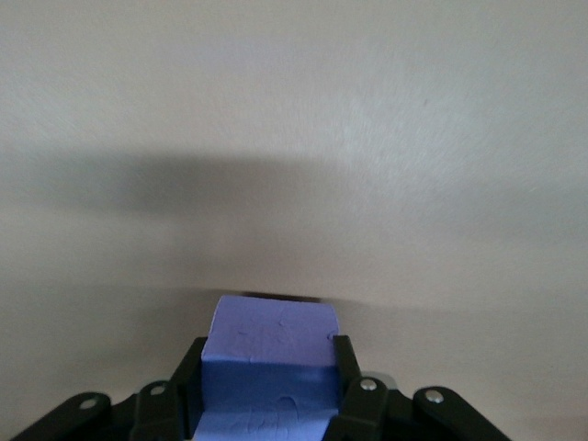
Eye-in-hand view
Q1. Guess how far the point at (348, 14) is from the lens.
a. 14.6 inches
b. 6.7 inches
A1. b

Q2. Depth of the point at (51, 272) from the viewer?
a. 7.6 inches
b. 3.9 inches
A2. a

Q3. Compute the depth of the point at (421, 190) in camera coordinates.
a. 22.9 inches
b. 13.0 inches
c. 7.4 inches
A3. c

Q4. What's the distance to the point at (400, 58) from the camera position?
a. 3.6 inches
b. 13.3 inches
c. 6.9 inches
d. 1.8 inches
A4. c

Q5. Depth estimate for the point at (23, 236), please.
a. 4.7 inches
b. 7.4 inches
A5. b

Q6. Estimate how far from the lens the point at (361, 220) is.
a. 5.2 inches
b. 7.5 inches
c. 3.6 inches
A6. b

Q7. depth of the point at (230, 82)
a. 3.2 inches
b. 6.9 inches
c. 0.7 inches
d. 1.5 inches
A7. b

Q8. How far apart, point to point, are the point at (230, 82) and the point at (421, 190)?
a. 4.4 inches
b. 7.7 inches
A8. a

